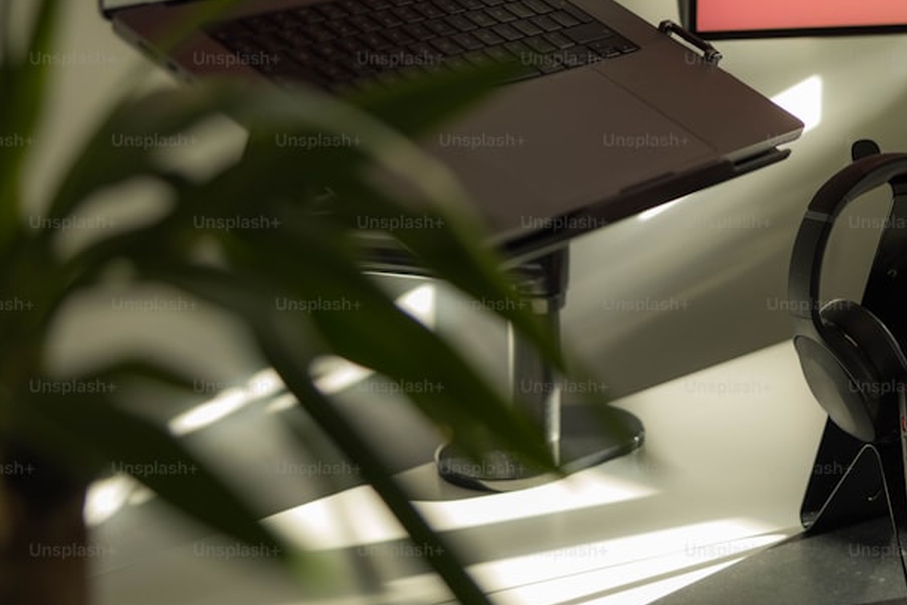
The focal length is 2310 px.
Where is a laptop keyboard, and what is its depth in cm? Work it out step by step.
Pixel: (423, 33)
Edges: (209, 33), (632, 42)
Apparent span = sqrt((632 - 209)**2 + (42 - 33)**2) = 423 px
Physical span ~ 25.4 cm
Distance from the camera = focal length * physical span / apparent span = 2310 * 25.4 / 423 = 138.7 cm
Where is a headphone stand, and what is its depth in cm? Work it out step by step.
Pixel: (837, 449)
Edges: (840, 526), (906, 178)
Apparent span = sqrt((906 - 840)**2 + (526 - 178)**2) = 354 px
Physical span ~ 22.8 cm
Distance from the camera = focal length * physical span / apparent span = 2310 * 22.8 / 354 = 148.8 cm
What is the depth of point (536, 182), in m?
1.278
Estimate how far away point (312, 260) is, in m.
0.853
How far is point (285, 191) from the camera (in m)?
0.871
